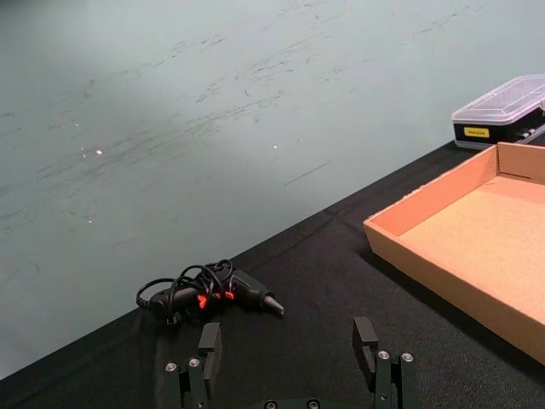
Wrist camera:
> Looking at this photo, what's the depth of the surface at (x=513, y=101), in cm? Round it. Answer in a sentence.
The surface at (x=513, y=101) sits 45 cm from the camera.
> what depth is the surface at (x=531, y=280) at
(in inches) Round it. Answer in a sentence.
The camera is separated from the surface at (x=531, y=280) by 10 in.
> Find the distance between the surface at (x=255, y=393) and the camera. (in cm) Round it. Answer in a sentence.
The estimated depth of the surface at (x=255, y=393) from the camera is 27 cm.
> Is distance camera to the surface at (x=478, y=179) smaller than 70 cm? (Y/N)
Y.
